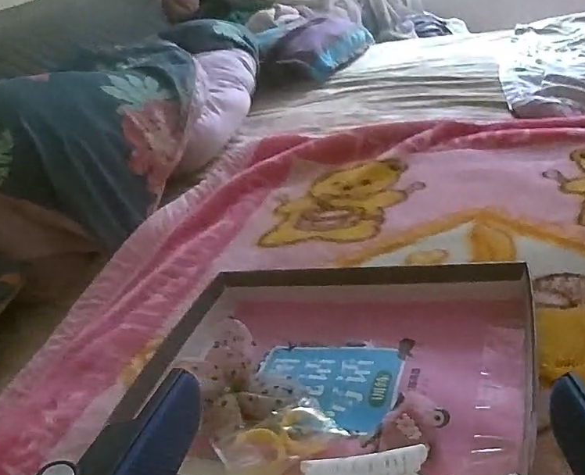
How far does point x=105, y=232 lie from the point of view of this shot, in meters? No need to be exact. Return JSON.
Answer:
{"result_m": 0.64}
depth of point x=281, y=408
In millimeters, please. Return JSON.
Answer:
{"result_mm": 337}
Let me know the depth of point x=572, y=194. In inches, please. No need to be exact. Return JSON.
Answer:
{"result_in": 19}
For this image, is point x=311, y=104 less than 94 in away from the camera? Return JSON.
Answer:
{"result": true}
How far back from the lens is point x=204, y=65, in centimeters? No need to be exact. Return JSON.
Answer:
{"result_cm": 108}
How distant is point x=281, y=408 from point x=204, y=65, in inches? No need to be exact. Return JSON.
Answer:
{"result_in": 37}
